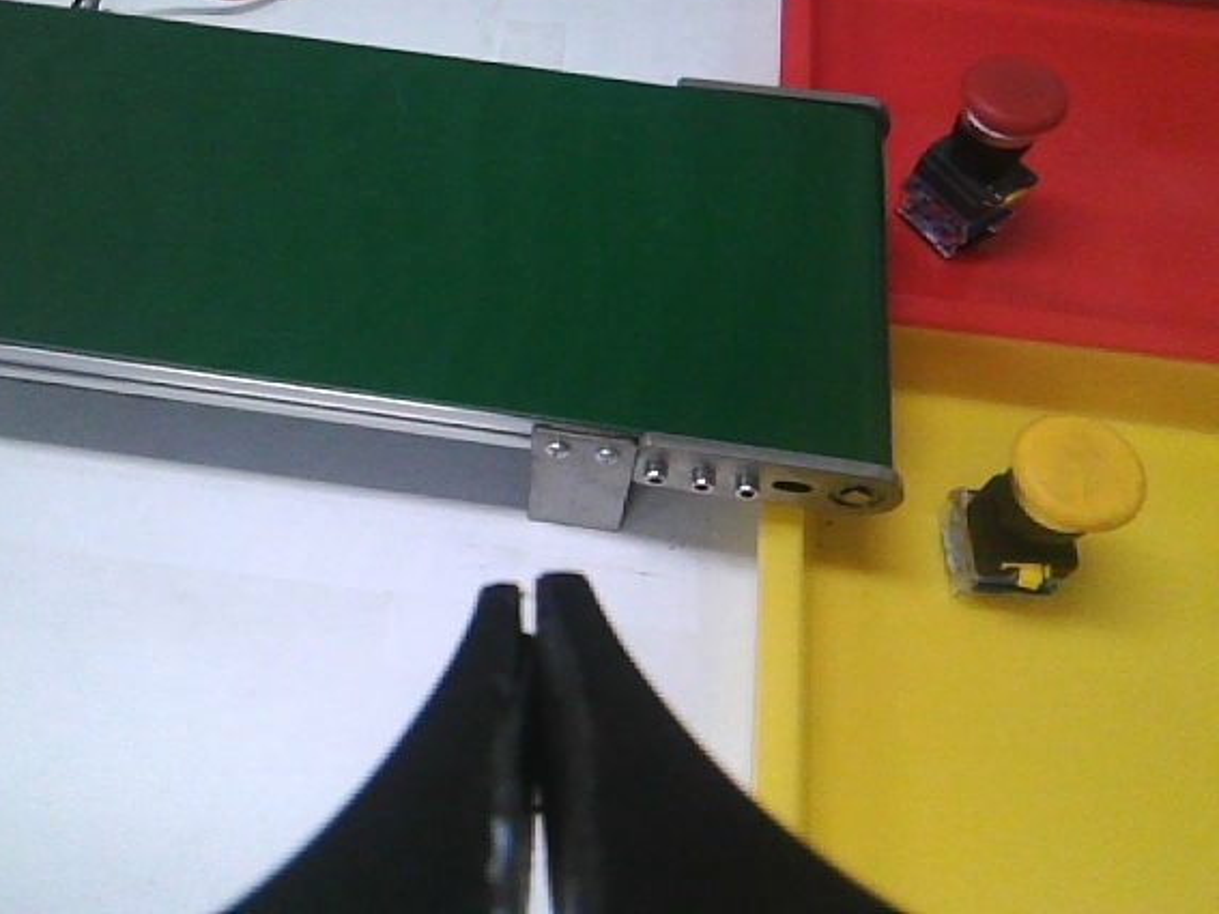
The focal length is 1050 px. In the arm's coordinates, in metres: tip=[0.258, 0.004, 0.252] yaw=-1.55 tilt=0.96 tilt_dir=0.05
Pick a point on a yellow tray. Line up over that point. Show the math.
Yellow tray: pixel (983, 751)
Going straight down, the gripper lands: below the picture
Error right in the picture ≈ 0.130 m
Error up in the picture ≈ 0.049 m
Picture right, in the arm's axes = (cos(yaw), sin(yaw)) = (cos(-1.55), sin(-1.55)) = (0.021, -1.000)
Picture up, in the arm's axes = (-sin(yaw), cos(yaw)) = (1.000, 0.021)
Move = error right * picture right + error up * picture up = 0.130 * (0.021, -1.000) + 0.049 * (1.000, 0.021) = (0.052, -0.129) m
Goal = tip + move = (0.258, 0.004) + (0.052, -0.129) = (0.310, -0.125) m
Length of the move = sqrt(0.052^2 + (-0.129)^2) = 0.139 m
Lined up to begin with (within 0.02 m)? 0.139 >= 0.02, so no
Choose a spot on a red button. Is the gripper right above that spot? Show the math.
Red button: pixel (1011, 91)
Going straight down, the gripper lands: below the picture
Error right in the picture ≈ 0.170 m
Error up in the picture ≈ 0.261 m
Picture right, in the arm's axes = (cos(yaw), sin(yaw)) = (cos(-1.55), sin(-1.55)) = (0.021, -1.000)
Picture up, in the arm's axes = (-sin(yaw), cos(yaw)) = (1.000, 0.021)
Move = error right * picture right + error up * picture up = 0.170 * (0.021, -1.000) + 0.261 * (1.000, 0.021) = (0.265, -0.165) m
Goal = tip + move = (0.258, 0.004) + (0.265, -0.165) = (0.523, -0.161) m
Length of the move = sqrt(0.265^2 + (-0.165)^2) = 0.312 m
Lined up (within 0.02 m)? 0.312 >= 0.02, so no
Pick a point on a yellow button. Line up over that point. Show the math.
Yellow button: pixel (1078, 474)
Going straight down, the gripper lands: below the picture
Error right in the picture ≈ 0.152 m
Error up in the picture ≈ 0.109 m
Picture right, in the arm's axes = (cos(yaw), sin(yaw)) = (cos(-1.55), sin(-1.55)) = (0.021, -1.000)
Picture up, in the arm's axes = (-sin(yaw), cos(yaw)) = (1.000, 0.021)
Move = error right * picture right + error up * picture up = 0.152 * (0.021, -1.000) + 0.109 * (1.000, 0.021) = (0.112, -0.150) m
Goal = tip + move = (0.258, 0.004) + (0.112, -0.150) = (0.370, -0.146) m
Length of the move = sqrt(0.112^2 + (-0.150)^2) = 0.187 m
Lined up to begin with (within 0.02 m)? 0.187 >= 0.02, so no
